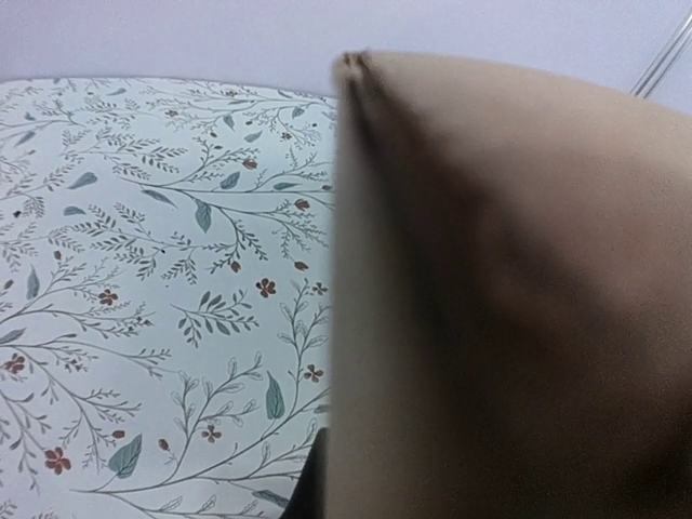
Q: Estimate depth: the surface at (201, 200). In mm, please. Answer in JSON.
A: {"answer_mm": 325}
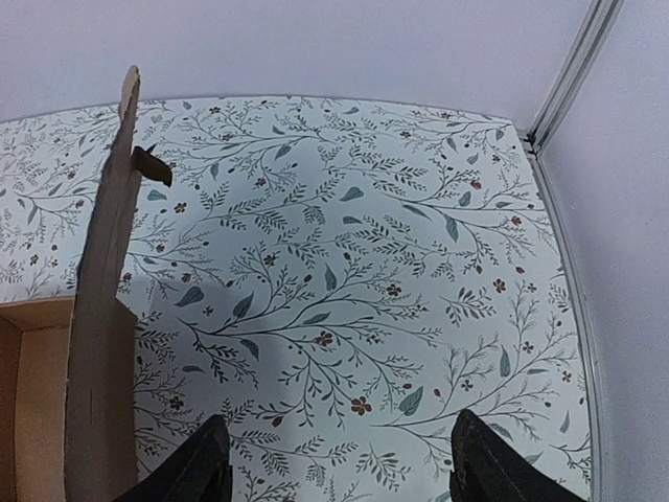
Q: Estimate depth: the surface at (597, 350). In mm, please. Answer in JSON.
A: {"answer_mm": 350}
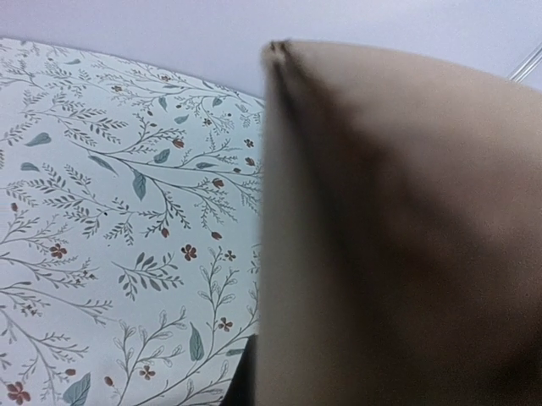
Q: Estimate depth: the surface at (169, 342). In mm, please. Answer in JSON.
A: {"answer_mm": 215}
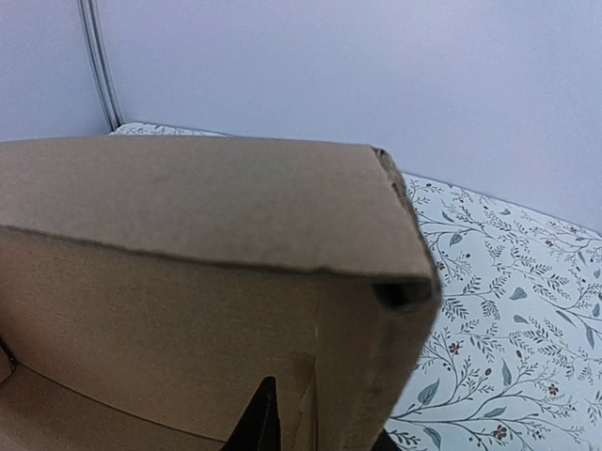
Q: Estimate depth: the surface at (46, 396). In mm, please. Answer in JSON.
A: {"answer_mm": 169}
